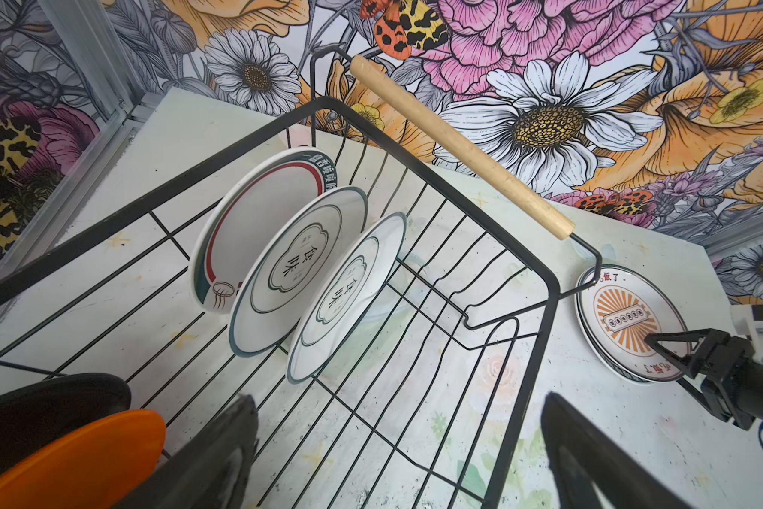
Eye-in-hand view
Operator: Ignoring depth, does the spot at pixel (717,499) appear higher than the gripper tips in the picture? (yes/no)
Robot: No.
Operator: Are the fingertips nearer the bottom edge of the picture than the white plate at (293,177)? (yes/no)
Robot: Yes.
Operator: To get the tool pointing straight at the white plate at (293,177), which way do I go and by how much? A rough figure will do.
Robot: The move is 10 centimetres left and 2 centimetres up.
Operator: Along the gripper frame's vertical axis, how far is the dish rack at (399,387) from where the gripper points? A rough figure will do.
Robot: The up/down offset of the dish rack at (399,387) from the tool axis, in the gripper frame, is 20 centimetres down.
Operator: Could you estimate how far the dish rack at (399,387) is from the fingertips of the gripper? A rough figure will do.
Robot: 26 centimetres, roughly.
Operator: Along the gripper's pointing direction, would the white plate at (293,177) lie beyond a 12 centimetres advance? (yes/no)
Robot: Yes
